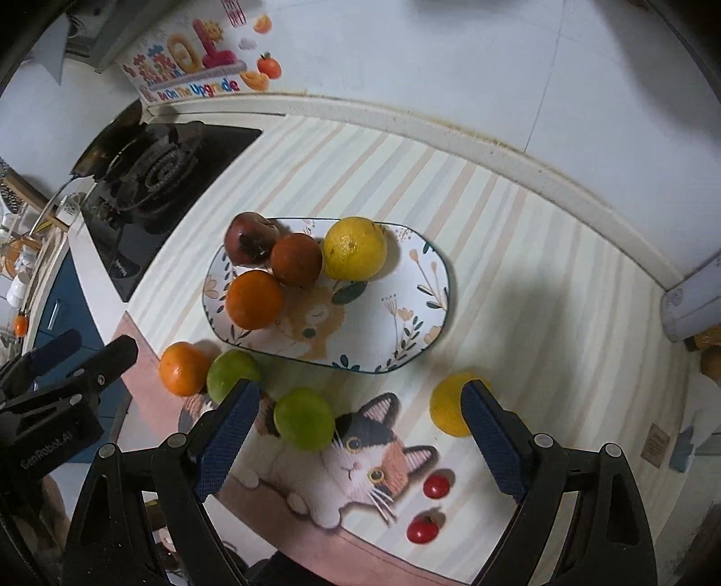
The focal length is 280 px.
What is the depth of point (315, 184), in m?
0.362
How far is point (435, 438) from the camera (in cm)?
24.1
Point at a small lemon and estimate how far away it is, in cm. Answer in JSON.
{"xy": [453, 413], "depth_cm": 20.3}
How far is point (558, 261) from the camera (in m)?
0.277
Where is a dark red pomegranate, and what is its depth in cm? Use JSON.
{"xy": [250, 239], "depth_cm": 26.7}
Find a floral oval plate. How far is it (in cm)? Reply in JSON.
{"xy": [406, 311], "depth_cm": 27.7}
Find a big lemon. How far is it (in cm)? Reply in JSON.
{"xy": [355, 249], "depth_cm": 24.5}
